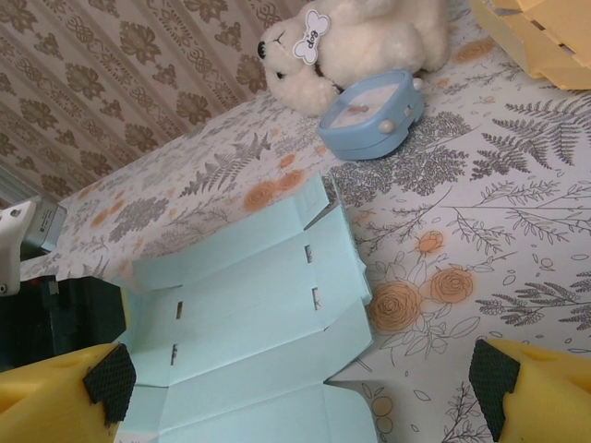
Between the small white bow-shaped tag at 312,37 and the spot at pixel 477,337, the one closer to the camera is the spot at pixel 477,337.
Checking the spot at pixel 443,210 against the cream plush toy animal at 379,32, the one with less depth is the spot at pixel 443,210.
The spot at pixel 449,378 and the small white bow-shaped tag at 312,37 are 0.36 m apart.
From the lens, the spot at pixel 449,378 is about 0.20 m away.
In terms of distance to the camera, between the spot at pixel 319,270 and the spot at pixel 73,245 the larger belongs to the spot at pixel 73,245.
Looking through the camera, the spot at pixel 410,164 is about 0.33 m away.
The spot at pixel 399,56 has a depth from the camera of 0.34 m.
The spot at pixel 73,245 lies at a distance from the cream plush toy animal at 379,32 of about 0.58 m.
